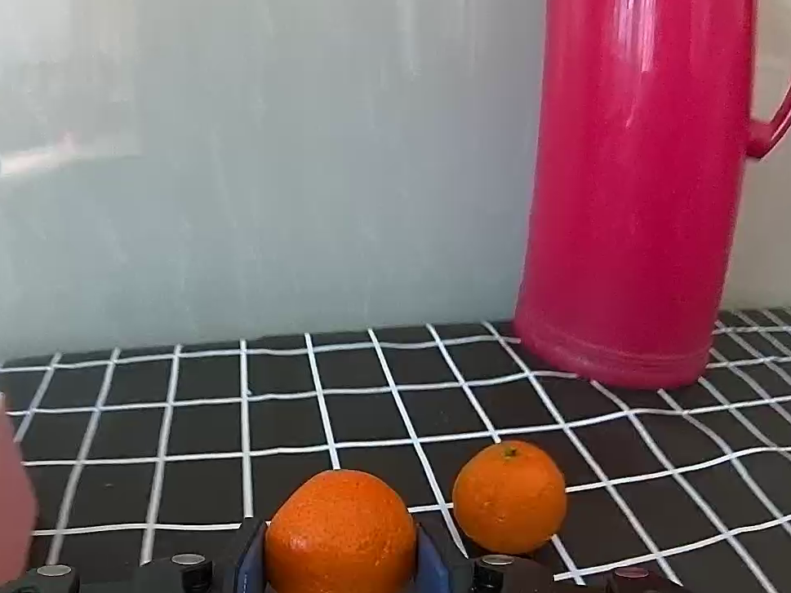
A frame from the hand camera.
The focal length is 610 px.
* **the brownish round fruit near <508, 498> width estimate:** 4 cm.
* **depth to the brownish round fruit near <508, 498>:** 20 cm.
